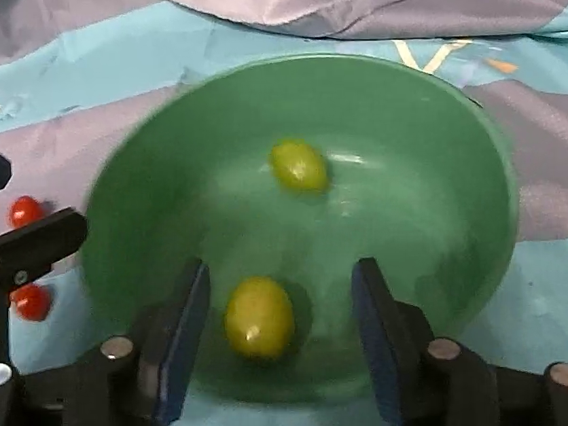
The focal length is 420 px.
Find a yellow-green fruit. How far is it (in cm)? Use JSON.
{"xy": [257, 310], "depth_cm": 18.8}
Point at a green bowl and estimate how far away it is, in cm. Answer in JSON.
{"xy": [420, 193], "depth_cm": 24.0}
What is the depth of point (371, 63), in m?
0.237
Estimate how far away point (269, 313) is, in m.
0.187
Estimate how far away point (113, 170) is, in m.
0.214
